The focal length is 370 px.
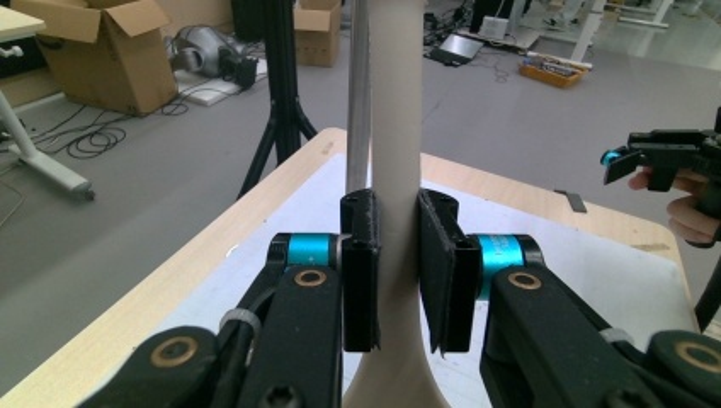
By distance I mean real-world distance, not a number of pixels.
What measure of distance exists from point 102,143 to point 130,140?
115mm

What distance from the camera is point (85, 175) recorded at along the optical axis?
1.544m

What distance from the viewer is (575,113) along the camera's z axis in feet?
7.619

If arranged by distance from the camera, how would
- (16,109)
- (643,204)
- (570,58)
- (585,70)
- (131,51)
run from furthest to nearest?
(570,58) > (585,70) > (16,109) > (131,51) > (643,204)

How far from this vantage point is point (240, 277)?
16.43 inches

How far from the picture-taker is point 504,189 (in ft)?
1.966

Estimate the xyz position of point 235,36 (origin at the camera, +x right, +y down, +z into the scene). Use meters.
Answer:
(-0.980, -1.308, 2.873)

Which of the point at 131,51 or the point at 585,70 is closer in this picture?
the point at 131,51

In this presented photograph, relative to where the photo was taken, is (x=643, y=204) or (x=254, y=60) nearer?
(x=643, y=204)

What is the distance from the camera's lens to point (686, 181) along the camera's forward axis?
359 mm

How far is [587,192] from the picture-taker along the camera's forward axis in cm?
168.5

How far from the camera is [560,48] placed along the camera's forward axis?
10.769ft

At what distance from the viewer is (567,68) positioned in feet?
9.060

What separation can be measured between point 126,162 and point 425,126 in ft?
4.910

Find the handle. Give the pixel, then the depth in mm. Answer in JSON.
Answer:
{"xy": [397, 128], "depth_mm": 90}

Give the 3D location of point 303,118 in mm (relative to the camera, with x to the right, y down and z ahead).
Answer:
(-219, -327, 1412)

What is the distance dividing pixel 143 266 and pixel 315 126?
1.103 m

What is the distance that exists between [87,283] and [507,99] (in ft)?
7.886
